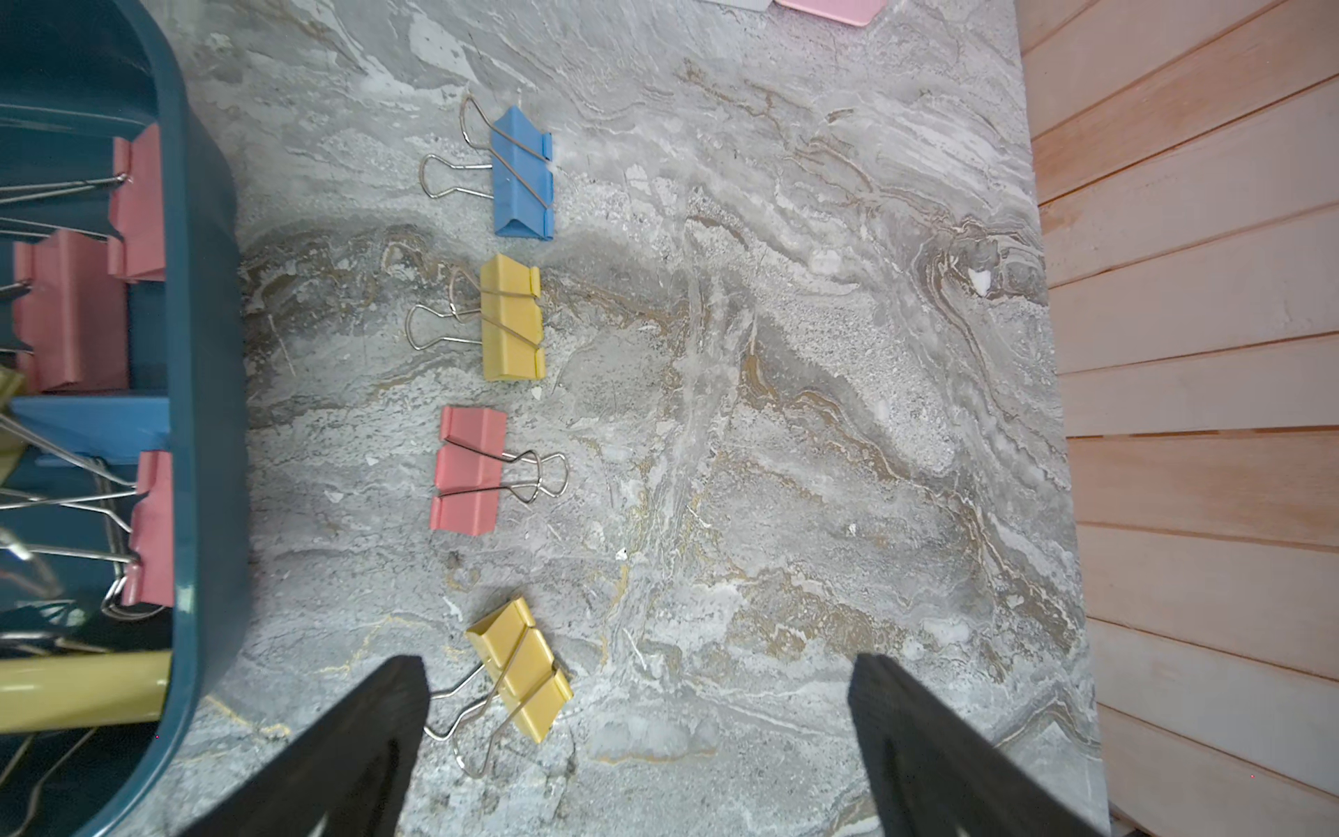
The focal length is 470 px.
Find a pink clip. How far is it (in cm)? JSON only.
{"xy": [150, 579], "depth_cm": 16.7}
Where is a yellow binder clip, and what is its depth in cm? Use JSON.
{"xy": [532, 687], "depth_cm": 20.5}
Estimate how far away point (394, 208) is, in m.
0.22
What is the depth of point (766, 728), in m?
0.26
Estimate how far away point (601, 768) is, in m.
0.23
